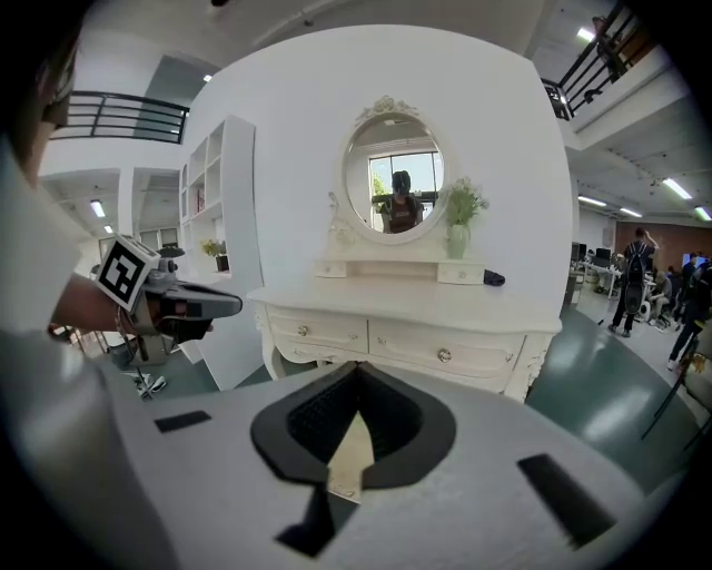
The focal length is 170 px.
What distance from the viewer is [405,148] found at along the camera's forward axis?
631mm

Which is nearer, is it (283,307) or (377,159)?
(283,307)

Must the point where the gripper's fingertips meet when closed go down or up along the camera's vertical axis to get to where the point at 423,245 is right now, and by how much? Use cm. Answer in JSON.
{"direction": "up", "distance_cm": 20.1}

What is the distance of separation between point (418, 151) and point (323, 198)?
0.520m

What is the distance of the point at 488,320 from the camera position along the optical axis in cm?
31.3

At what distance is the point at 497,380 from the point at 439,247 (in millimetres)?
524

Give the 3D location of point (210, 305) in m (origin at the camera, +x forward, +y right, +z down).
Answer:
(0.157, -0.174, 0.030)

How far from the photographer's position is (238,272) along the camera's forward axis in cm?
99.2

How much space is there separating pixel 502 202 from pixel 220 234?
6.730ft

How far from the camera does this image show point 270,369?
2.147 ft

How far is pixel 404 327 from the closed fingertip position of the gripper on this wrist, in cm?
32.3

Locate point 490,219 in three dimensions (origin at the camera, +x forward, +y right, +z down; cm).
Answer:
(55.5, 52.9, -24.2)

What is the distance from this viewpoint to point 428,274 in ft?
2.227

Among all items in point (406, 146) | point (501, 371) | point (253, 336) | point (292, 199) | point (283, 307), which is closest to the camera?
point (501, 371)

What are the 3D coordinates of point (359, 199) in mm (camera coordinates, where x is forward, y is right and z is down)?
(762, 2, -386)

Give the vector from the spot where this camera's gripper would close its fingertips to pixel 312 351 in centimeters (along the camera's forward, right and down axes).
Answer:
(41.9, -15.2, 18.8)

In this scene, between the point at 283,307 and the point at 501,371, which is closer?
the point at 501,371

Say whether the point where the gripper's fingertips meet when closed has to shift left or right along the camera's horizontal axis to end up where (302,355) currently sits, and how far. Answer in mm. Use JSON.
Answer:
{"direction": "left", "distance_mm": 196}

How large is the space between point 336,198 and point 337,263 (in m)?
0.331

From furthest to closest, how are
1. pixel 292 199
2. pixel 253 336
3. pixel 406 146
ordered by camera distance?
pixel 253 336 > pixel 292 199 > pixel 406 146

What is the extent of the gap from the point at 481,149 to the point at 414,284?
2.122ft

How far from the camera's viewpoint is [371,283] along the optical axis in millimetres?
640

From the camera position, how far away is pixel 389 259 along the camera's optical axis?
0.667 meters

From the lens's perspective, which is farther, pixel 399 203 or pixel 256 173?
pixel 256 173

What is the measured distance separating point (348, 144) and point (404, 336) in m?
0.869

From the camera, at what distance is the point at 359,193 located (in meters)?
0.754

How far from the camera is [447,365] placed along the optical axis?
0.363 m
